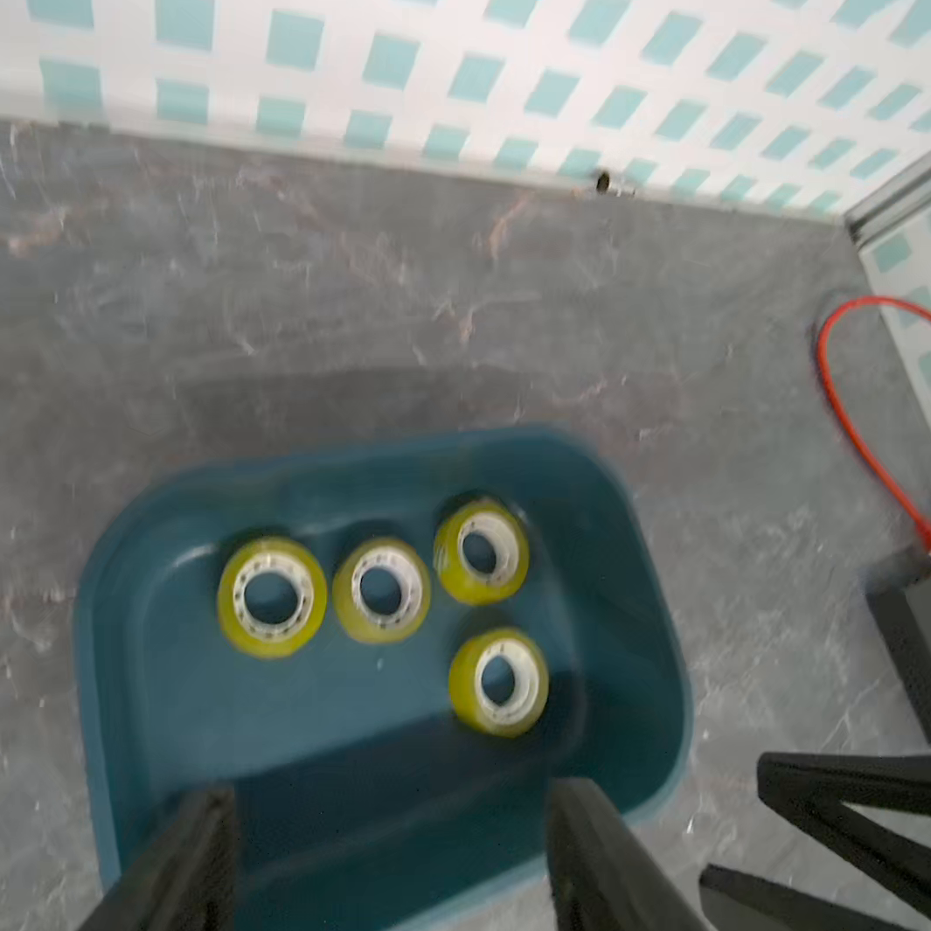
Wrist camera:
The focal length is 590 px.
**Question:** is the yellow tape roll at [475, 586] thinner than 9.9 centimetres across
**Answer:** yes

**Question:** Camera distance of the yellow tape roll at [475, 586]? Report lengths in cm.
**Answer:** The yellow tape roll at [475, 586] sits about 30.3 centimetres away.

